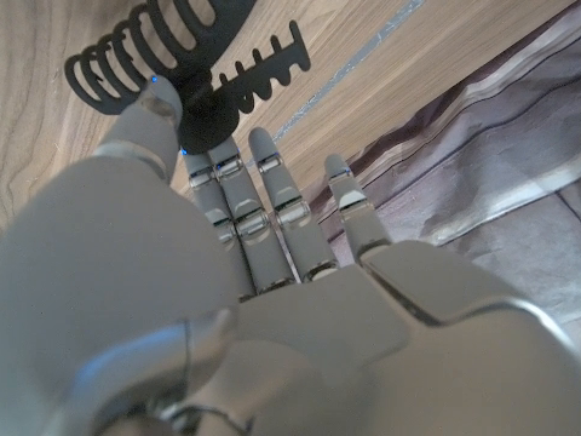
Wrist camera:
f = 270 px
> the camera and pixel (x=384, y=136) less than 27 centimetres apart? (Y/N)
N
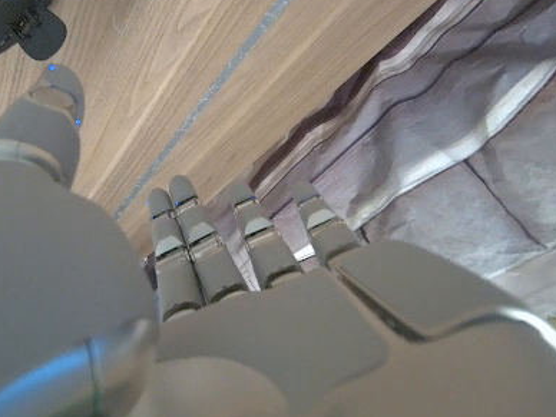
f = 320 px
> the camera and the clip at (x=12, y=5) less than 30 centimetres apart? (Y/N)
Y
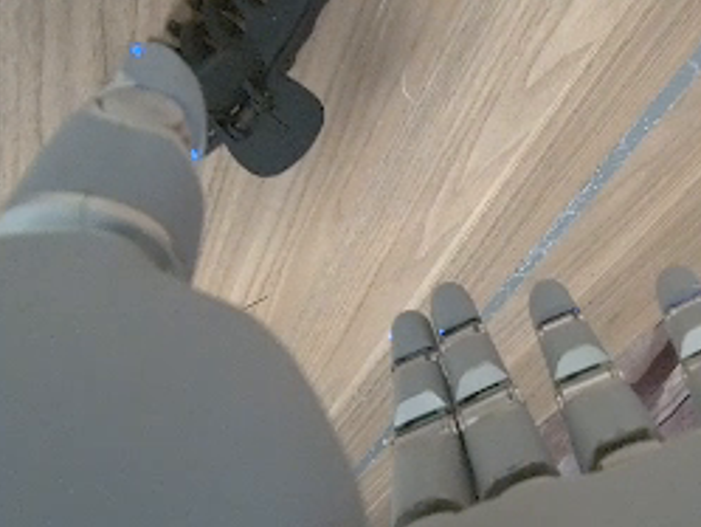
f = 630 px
> the camera and the clip at (x=254, y=4) less than 14 centimetres apart? (Y/N)
N
